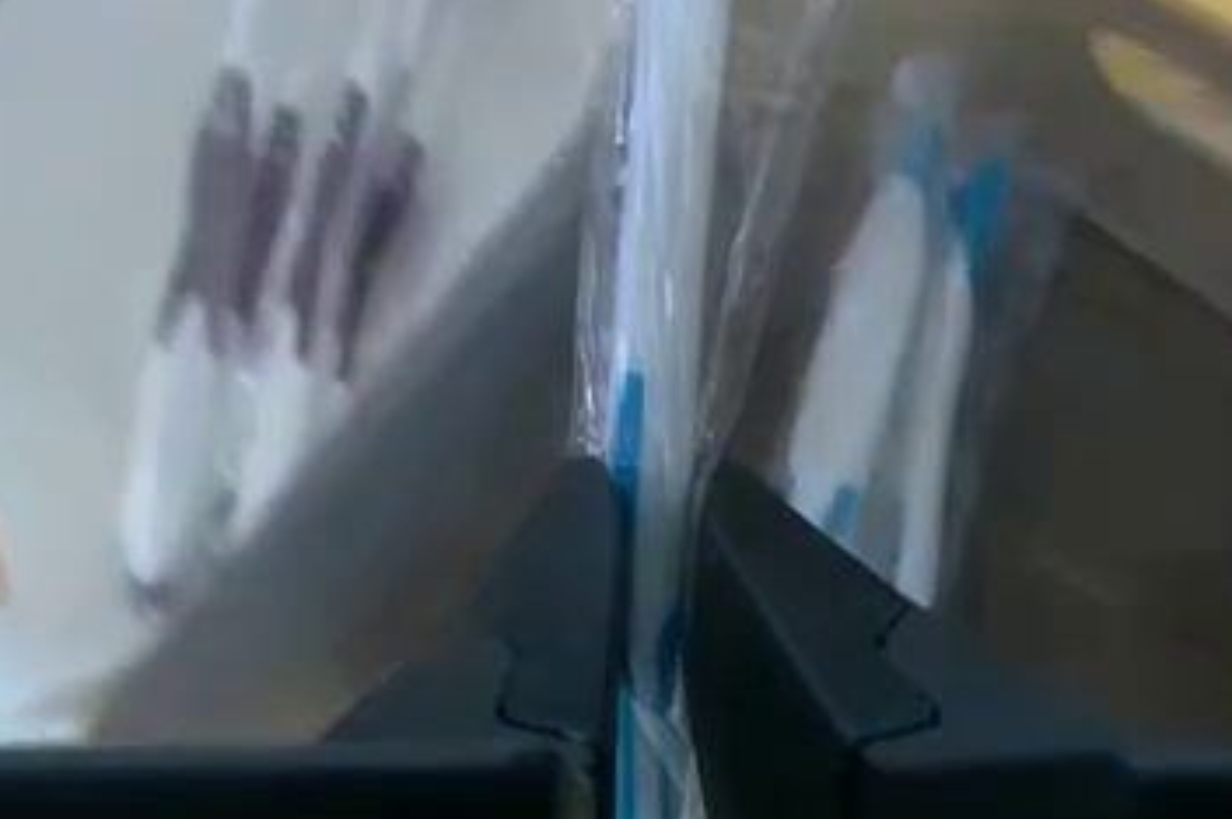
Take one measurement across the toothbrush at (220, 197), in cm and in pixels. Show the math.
Actual size ≈ 1.9 cm
Edge pixels: (189, 191), (275, 208)
Size in the image = √((275 - 189)² + (208 - 191)²) = 88 px
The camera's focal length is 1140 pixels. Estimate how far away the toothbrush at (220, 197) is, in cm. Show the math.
Distance = focal length × actual size / size in the image = 1140 × 1.9 / 88 = 24.6 cm
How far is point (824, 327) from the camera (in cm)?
18.3
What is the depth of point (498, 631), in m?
0.070
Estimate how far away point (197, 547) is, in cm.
23.6
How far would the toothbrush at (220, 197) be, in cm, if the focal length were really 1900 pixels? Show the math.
Distance = focal length × actual size / size in the image = 1900 × 1.9 / 88 = 41.0 cm
